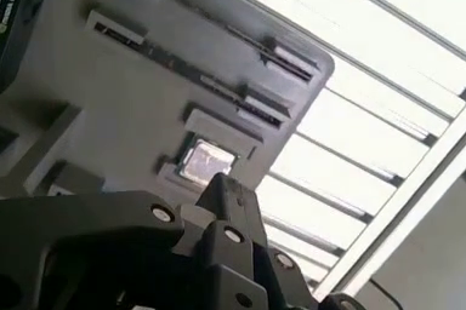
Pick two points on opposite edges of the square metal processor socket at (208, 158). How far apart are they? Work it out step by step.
Physical span ≈ 3.4 cm
Endpoints: (196, 184), (216, 145)
Span in pixels = √((216 − 196)² + (184 − 145)²) = 44 px
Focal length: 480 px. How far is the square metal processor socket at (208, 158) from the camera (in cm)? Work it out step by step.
Depth = focal length × physical span ÷ span in pixels = 480 × 3.4 ÷ 44 = 37.1 cm
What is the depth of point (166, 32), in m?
0.31
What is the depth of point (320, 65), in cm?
32.5
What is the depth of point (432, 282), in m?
1.35
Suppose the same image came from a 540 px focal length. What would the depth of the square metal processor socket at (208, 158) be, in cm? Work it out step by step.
Depth = focal length × physical span ÷ span in pixels = 540 × 3.4 ÷ 44 = 41.7 cm
